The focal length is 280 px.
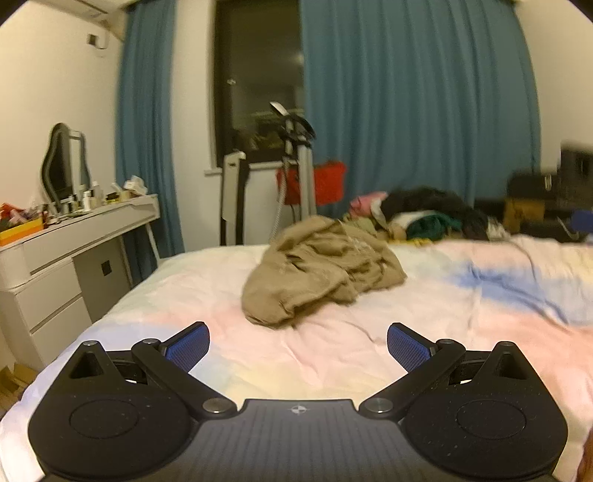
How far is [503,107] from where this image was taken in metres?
1.291

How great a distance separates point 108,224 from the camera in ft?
3.797

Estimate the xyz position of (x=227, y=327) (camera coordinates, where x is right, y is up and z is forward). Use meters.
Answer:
(-0.108, -0.103, 0.396)

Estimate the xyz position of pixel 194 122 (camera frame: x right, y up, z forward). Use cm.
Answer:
(-71.3, 91.9, 161.7)

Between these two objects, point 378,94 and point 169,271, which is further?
point 378,94

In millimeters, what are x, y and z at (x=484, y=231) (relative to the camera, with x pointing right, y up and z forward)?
(911, 133, 1142)

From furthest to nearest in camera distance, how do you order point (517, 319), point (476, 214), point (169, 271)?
point (476, 214) → point (169, 271) → point (517, 319)

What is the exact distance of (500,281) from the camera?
473 mm

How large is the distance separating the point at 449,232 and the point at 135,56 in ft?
7.680

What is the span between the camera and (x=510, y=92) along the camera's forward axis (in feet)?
4.051

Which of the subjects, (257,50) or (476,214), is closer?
(476,214)

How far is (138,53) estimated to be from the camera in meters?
1.320

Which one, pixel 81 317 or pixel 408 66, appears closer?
pixel 81 317

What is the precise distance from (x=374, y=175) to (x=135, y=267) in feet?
5.738

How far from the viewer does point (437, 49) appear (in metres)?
1.229

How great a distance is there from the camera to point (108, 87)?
1.322m

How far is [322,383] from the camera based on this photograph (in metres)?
0.281

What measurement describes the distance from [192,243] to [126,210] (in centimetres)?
62.7

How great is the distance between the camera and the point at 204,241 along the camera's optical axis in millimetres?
1876

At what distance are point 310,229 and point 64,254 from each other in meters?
1.068

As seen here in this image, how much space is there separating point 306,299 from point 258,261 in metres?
0.261

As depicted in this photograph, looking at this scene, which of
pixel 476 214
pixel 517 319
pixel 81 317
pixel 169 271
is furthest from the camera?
pixel 476 214

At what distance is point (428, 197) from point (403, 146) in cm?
48.3
